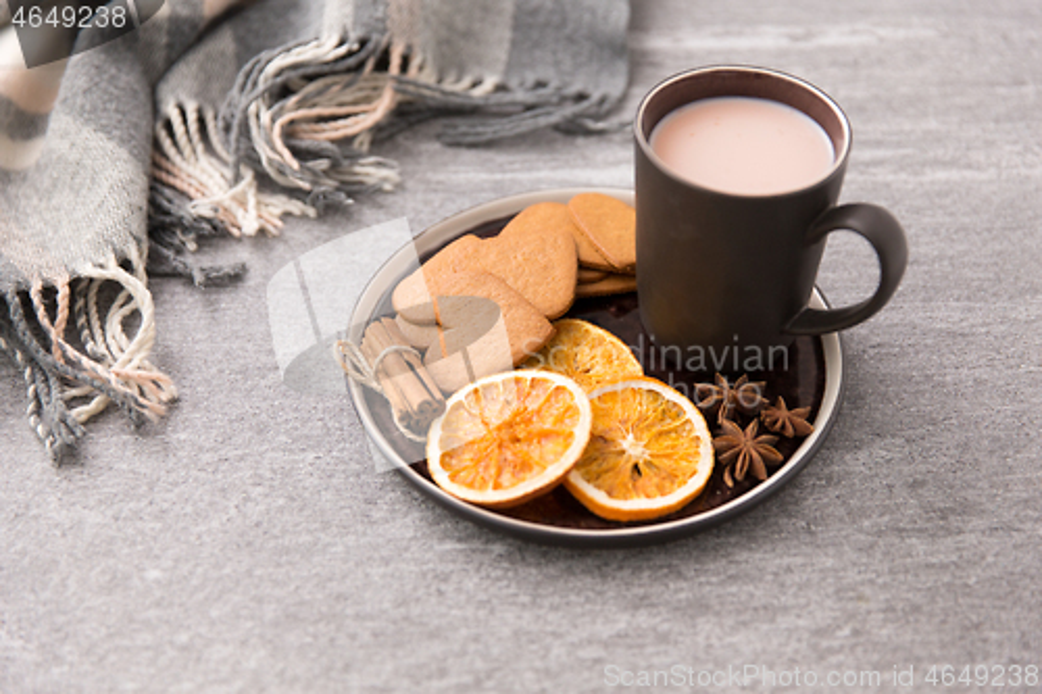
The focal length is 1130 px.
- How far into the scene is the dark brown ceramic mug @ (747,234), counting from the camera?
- Roughly 16.2 in.
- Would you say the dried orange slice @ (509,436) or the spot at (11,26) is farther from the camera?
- The farther one is the spot at (11,26).
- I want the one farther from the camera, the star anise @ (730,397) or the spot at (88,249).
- Probably the spot at (88,249).
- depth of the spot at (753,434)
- That's 17.2 in.
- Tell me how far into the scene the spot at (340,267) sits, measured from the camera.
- 21.4 in or so.
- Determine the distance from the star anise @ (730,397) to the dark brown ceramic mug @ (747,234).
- It comes to 2.9 in.
